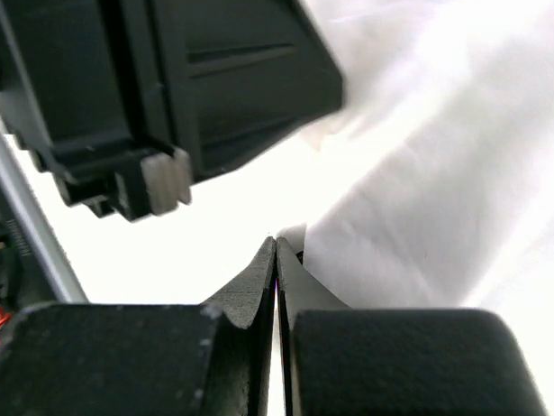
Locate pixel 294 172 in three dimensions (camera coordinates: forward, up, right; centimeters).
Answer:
(15.0, 1.5, 0.7)

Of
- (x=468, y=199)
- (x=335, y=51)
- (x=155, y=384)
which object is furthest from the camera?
(x=335, y=51)

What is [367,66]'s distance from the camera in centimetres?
13.1

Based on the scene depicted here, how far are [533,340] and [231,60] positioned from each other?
12.4 centimetres

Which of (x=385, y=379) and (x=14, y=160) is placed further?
(x=14, y=160)

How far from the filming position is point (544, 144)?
0.104 metres

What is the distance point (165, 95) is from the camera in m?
0.063

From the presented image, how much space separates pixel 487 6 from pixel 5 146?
1.022 ft

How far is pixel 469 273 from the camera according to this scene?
116mm

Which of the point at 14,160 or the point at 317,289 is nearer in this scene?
the point at 317,289

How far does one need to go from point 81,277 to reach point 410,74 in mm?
223

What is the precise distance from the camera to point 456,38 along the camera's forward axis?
0.115m

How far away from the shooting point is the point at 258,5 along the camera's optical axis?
9.2 cm

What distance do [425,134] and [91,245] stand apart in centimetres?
20.1

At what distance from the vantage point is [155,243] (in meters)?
0.192

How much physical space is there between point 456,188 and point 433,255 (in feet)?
0.081

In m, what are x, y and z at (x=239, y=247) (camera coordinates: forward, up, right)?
(0.166, -0.019, -0.018)

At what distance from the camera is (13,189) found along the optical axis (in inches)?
10.24

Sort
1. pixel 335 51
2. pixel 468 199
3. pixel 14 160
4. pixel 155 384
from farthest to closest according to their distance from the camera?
pixel 14 160 → pixel 335 51 → pixel 468 199 → pixel 155 384

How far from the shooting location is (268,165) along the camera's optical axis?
0.155 m

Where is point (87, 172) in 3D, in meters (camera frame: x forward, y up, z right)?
(0.049, 0.005, -0.026)

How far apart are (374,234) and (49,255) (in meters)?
0.224

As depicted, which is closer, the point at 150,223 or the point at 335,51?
the point at 335,51
